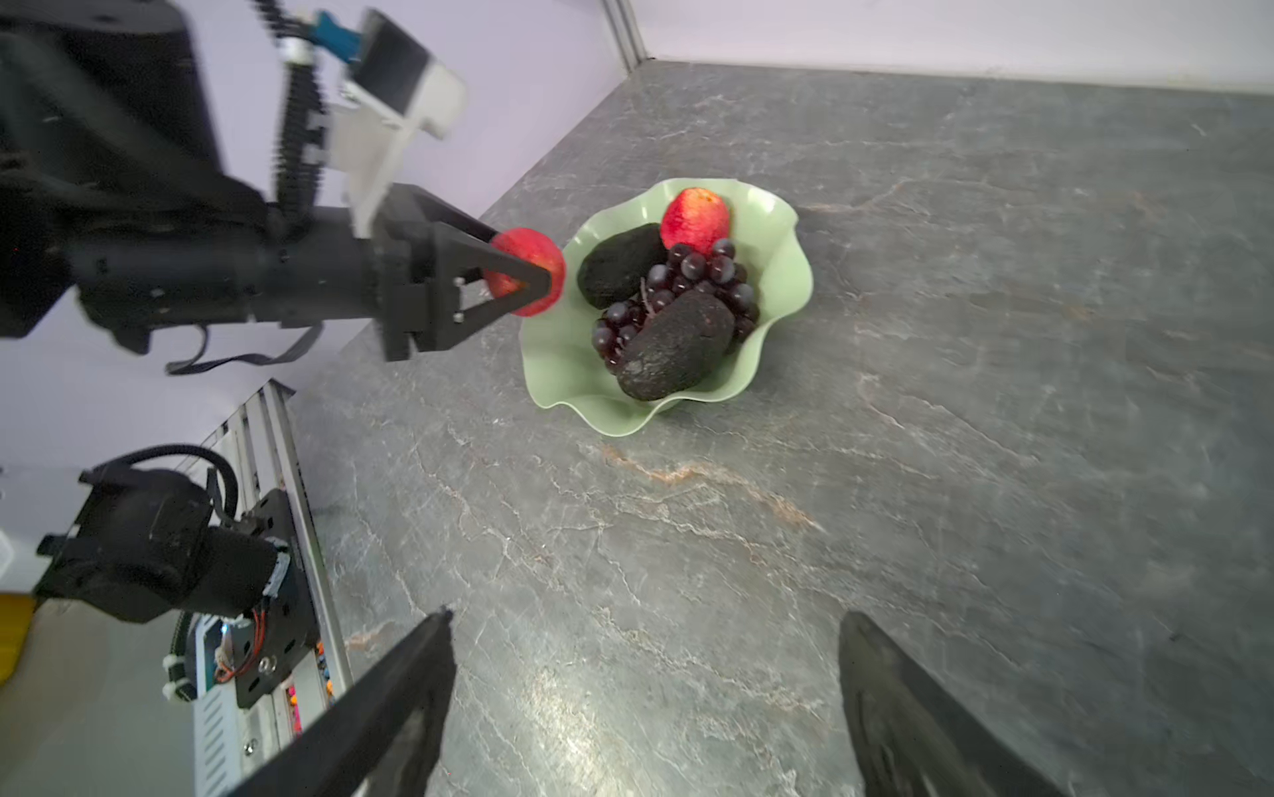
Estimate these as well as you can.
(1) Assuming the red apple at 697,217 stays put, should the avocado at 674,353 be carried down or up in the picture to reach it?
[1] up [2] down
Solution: [1] up
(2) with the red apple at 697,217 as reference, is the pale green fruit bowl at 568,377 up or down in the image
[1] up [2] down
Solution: [2] down
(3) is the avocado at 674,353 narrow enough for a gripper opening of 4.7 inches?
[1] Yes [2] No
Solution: [1] Yes
